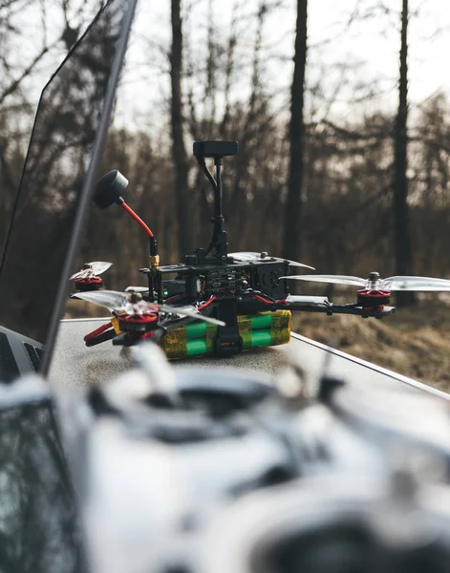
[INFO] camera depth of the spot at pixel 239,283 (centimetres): 92.7
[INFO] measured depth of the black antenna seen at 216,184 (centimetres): 93.9
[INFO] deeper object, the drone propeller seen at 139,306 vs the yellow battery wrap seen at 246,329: yellow battery wrap
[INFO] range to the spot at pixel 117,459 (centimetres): 46.1
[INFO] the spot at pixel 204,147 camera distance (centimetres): 90.2
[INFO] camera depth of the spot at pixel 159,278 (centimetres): 87.3
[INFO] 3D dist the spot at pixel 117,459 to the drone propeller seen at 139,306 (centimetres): 25.8
